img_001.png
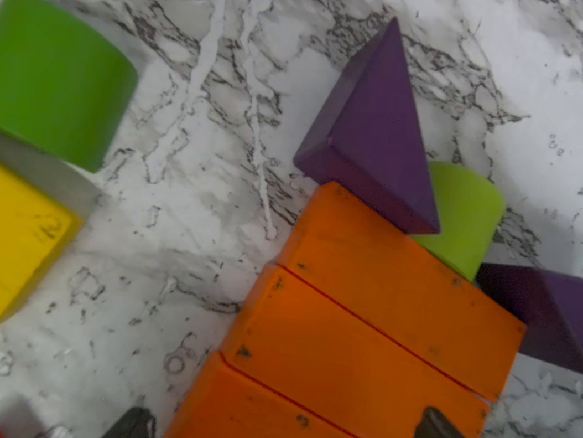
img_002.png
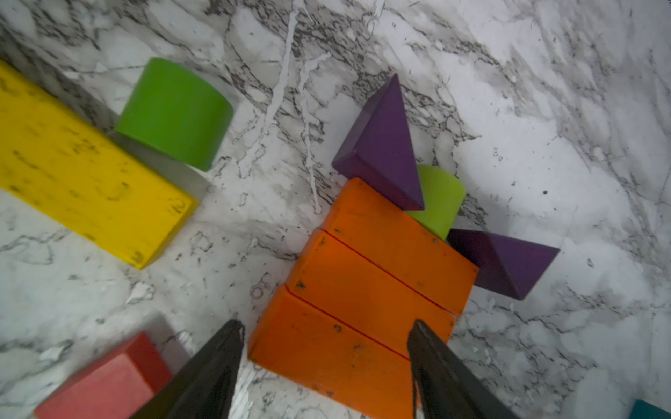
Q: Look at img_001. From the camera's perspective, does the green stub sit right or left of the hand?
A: Left
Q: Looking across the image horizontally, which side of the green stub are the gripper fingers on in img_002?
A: Right
